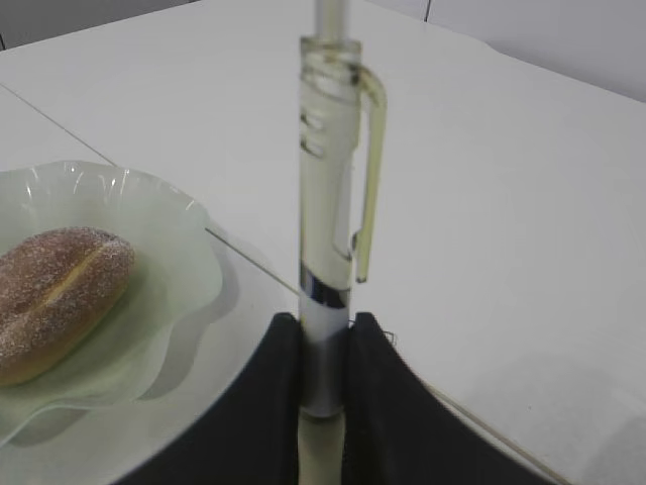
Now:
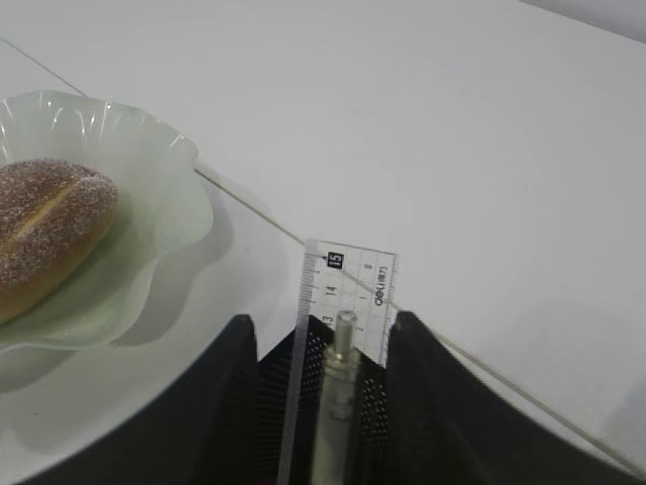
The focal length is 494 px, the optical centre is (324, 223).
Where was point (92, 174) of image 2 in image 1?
[112, 238]
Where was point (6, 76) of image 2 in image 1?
[28, 136]
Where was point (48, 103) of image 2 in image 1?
[72, 169]
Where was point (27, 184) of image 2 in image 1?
[56, 253]
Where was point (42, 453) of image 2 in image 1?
out of view
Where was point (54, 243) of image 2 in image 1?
[79, 306]
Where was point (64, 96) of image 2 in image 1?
[87, 164]
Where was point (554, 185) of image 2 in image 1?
[538, 238]
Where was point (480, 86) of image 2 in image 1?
[469, 141]
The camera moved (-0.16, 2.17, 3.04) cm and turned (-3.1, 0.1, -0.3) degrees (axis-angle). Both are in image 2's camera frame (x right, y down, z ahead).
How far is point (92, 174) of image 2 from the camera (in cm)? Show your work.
Match in image 1: (112, 238)
Lens distortion: small
Without the rotation = (112, 238) rotated by (3.1, -0.1, 0.3) degrees = (111, 210)
Shift in y = 210 - 174 = 36 px
Pixels from centre = 210 - 223 = -13 px
Depth = (focal length × move down - pixels from centre × move ahead) / shift = (494 × 2.17 - (-13) × 3.04) / 36 = (1071.98 - (-39.52)) / 36 = 1111.5 / 36 = 30.9 cm
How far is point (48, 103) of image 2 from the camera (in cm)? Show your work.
Match in image 1: (72, 169)
Lens distortion: small
Without the rotation = (72, 169) rotated by (3.1, -0.1, 0.3) degrees = (69, 140)
Shift in y = 140 - 103 = 37 px
Pixels from centre = 140 - 223 = -83 px
Depth = (focal length × move down - pixels from centre × move ahead) / shift = (494 × 2.17 - (-83) × 3.04) / 37 = (1071.98 - (-252.32)) / 37 = 1324.3 / 37 = 35.8 cm
